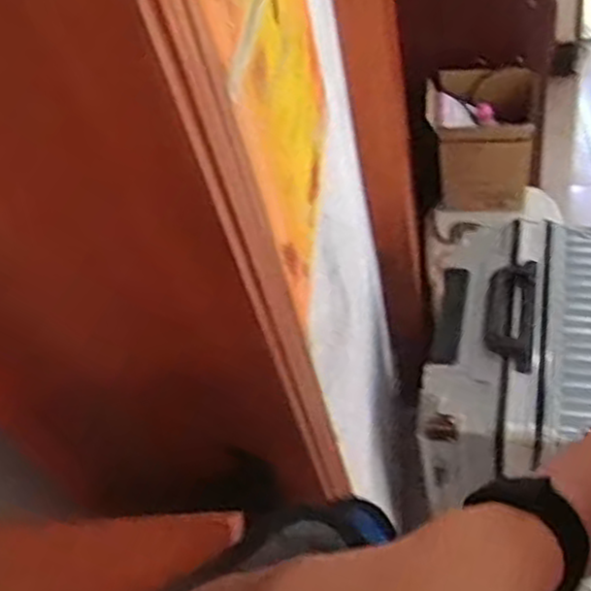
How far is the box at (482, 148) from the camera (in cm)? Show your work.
Endpoints: (484, 68), (484, 211)
True size: about 29.2 cm
Apparent size = 211 - 68 = 143 px
Focal length: about 780 px
Depth = focal length * true size / apparent size = 780 * 29.2 / 143 = 159.3 cm
